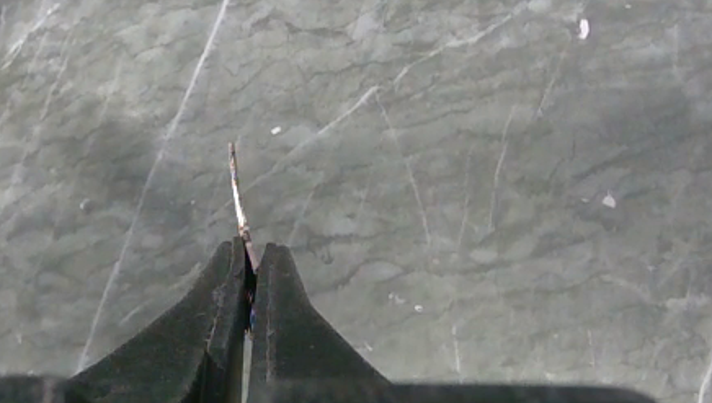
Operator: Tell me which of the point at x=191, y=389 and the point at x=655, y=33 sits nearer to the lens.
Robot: point at x=191, y=389
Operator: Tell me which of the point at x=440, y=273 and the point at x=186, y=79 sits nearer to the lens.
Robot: point at x=440, y=273
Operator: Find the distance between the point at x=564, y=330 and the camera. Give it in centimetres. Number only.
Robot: 26.2
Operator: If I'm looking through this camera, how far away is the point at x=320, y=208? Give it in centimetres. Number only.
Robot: 29.3
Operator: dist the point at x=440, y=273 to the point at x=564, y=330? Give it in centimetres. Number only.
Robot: 4.8
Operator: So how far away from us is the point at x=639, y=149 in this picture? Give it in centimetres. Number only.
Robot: 26.7
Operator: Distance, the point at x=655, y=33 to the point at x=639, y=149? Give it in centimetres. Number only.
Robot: 4.5
